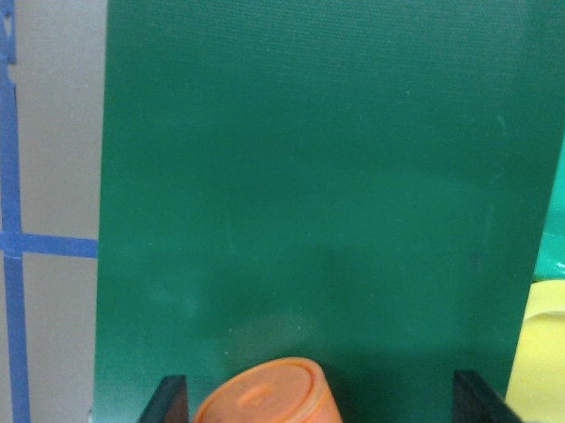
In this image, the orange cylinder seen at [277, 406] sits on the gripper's left.
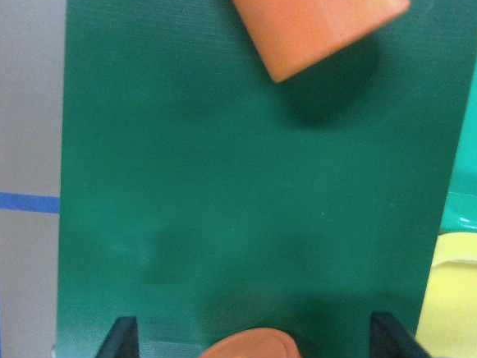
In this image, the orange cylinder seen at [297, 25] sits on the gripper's right.
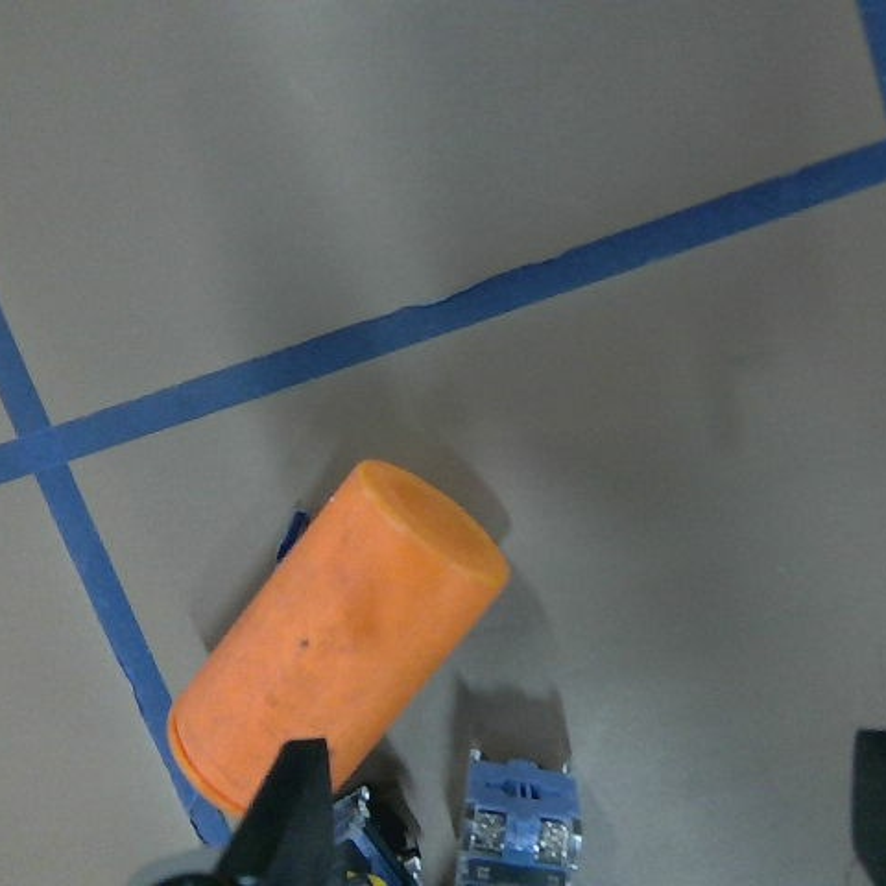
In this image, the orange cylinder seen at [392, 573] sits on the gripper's left.
